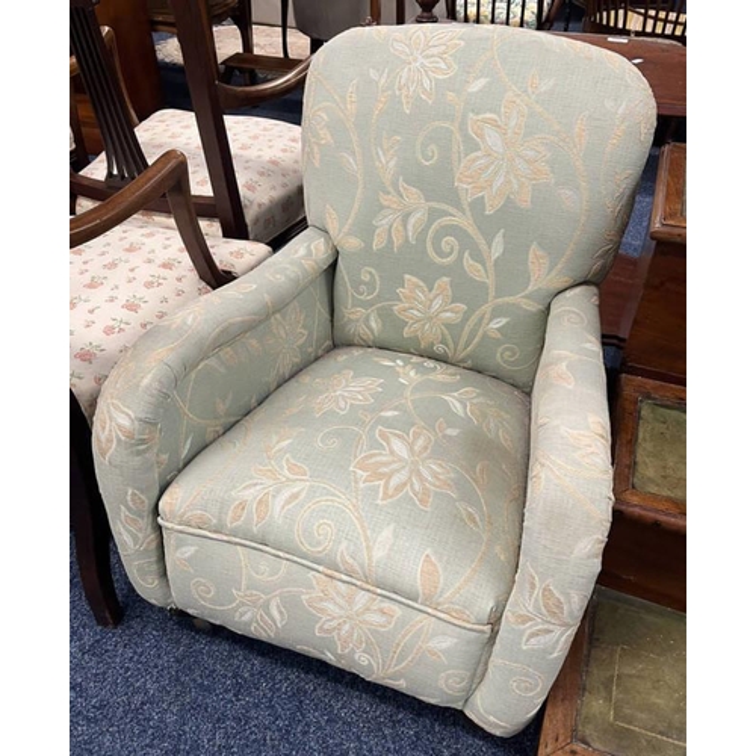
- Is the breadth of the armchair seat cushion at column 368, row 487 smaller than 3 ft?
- yes
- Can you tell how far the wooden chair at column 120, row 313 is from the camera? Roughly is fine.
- 5 ft
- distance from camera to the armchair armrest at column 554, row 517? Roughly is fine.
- 4 ft
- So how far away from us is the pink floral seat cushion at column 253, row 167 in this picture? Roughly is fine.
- 7 ft
